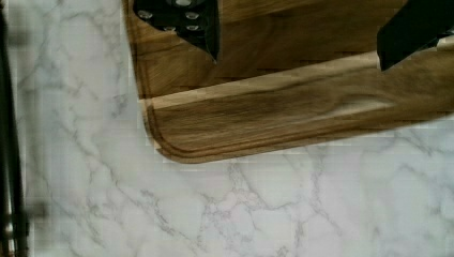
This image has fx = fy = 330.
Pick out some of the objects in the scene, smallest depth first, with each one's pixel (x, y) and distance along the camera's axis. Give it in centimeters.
black metal handle: [14, 221], 33.1 cm
wooden cutting board: [287, 73], 38.9 cm

